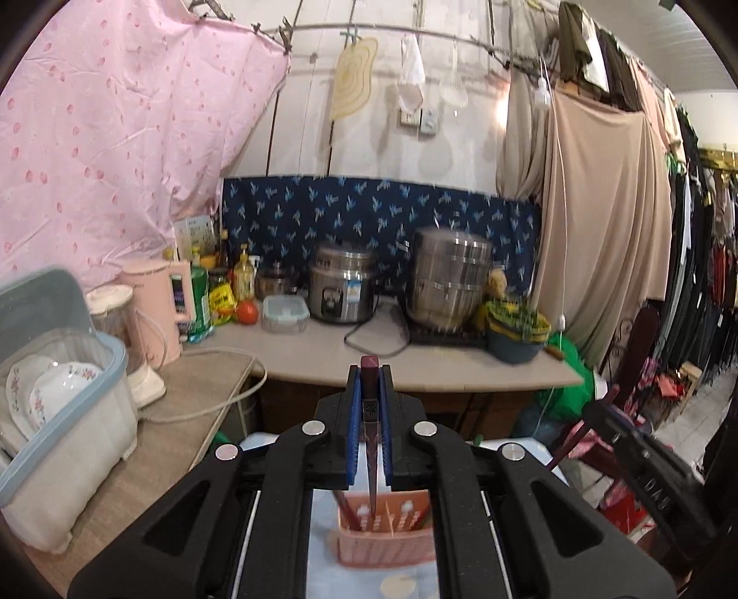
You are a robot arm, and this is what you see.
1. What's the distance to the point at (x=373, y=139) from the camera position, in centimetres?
113.8 cm
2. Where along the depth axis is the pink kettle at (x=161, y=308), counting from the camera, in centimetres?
54.0 cm
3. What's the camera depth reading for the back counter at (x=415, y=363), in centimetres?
81.0 cm
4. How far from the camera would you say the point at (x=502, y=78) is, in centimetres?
100.0 cm
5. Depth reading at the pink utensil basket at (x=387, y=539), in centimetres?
23.3 cm
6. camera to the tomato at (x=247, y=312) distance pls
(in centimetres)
89.2 cm
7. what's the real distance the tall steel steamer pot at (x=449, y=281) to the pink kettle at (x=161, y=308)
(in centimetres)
81.0 cm
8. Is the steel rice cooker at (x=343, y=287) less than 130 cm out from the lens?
yes
